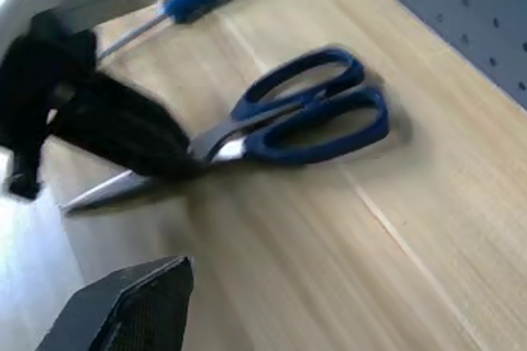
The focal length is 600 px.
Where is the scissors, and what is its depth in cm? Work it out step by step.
Position in the image: (262, 129)
Endpoints: (188, 150), (375, 87)
Size in pixels = √((375 − 188)² + (150 − 87)²) = 197 px
Real size ≈ 10.7 cm
Depth = focal length × real size / size in pixels = 600 × 10.7 / 197 = 32.6 cm
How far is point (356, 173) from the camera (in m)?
0.30
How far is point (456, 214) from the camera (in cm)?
28.1
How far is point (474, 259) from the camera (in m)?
0.27
